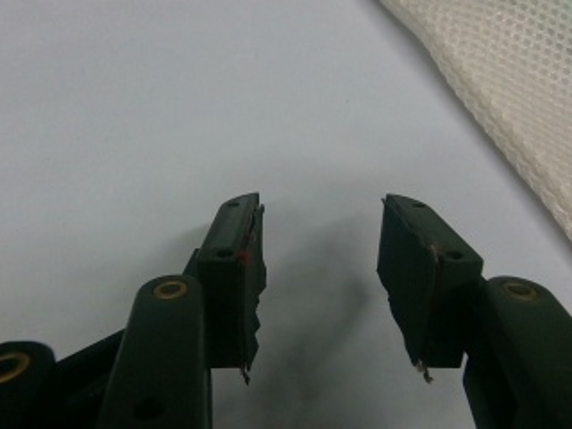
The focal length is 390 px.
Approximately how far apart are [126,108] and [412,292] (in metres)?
0.125

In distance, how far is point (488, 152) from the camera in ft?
0.458

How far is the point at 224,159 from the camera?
0.138m

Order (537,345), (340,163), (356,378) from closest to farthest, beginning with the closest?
(537,345), (356,378), (340,163)

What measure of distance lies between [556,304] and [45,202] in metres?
0.144

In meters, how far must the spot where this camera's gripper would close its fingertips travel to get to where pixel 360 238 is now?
0.018

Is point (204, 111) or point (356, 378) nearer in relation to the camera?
point (356, 378)

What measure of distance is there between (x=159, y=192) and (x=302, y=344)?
0.069 metres

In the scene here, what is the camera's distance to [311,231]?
0.126 meters

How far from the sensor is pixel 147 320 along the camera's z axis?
6.2 cm

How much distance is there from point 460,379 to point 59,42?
19.8cm

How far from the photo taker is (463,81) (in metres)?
0.147

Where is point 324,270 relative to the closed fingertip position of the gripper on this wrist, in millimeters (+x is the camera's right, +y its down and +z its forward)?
(2, 10, 6)

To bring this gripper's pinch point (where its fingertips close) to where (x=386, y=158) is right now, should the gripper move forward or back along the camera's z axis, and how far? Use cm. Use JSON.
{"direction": "forward", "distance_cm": 2.5}

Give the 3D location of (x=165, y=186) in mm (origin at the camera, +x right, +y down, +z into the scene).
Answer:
(-41, -9, 133)

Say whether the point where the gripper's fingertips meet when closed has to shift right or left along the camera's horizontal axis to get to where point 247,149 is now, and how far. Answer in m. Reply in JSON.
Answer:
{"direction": "left", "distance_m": 0.024}

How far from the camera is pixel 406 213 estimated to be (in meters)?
0.088

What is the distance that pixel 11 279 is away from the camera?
0.386 ft

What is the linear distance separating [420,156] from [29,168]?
0.139 metres

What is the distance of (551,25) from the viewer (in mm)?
157

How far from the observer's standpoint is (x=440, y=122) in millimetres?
147

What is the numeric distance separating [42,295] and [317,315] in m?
0.083

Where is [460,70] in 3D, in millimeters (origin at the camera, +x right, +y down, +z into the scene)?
(68, -56, 150)

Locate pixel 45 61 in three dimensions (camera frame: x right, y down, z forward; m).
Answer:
(-0.100, -0.064, 0.161)

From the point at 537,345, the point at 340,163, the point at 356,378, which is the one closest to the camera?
the point at 537,345

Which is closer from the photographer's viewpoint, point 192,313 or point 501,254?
point 192,313

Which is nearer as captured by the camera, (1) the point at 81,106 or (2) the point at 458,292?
(2) the point at 458,292
